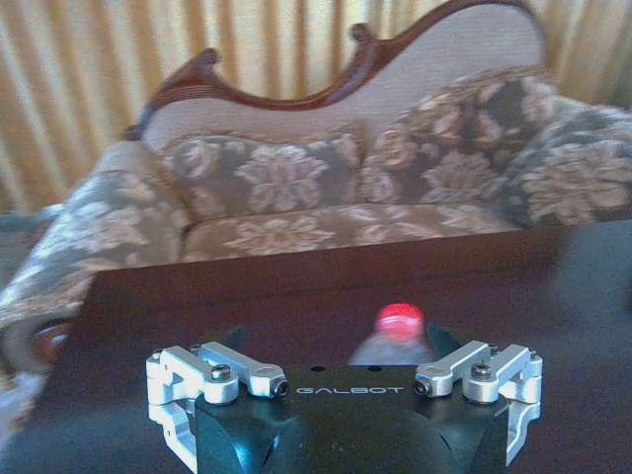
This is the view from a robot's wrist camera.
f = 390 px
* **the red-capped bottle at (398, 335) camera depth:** 32 cm
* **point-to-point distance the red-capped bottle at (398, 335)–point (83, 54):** 204 cm
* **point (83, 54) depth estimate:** 175 cm
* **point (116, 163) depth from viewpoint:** 128 cm
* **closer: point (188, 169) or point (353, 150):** point (188, 169)
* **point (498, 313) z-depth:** 38 cm
